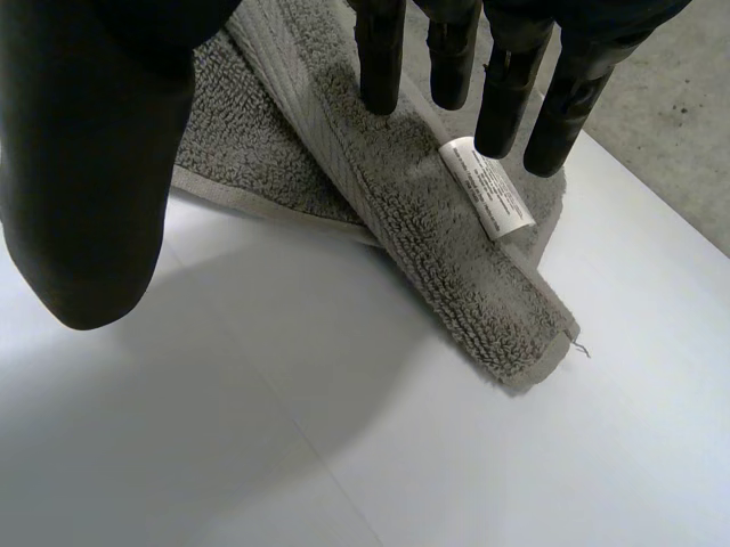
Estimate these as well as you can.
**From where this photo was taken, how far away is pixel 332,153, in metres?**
0.166 metres from the camera.

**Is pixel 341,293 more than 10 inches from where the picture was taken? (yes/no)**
no

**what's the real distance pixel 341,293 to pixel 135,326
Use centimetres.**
That's roughly 6.6 centimetres.

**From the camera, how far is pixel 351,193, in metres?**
Pixel 351,193 sits about 0.167 metres away.

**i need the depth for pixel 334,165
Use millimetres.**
That's 166 millimetres.

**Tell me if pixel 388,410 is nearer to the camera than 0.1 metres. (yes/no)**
no

